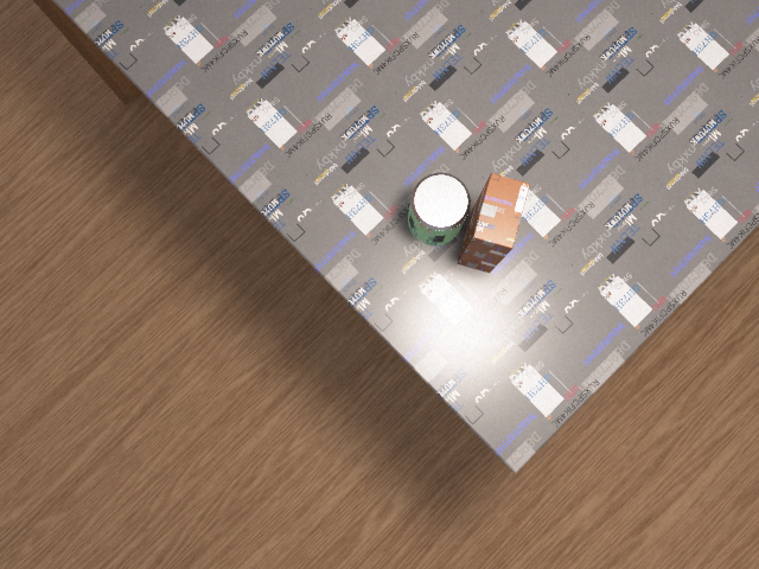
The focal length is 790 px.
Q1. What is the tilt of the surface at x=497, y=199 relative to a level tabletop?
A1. 0 deg

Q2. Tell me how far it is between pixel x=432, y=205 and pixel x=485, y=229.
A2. 0.10m

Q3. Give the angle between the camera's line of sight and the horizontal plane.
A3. 82 deg

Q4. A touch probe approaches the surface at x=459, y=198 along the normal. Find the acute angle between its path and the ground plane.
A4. 90 deg

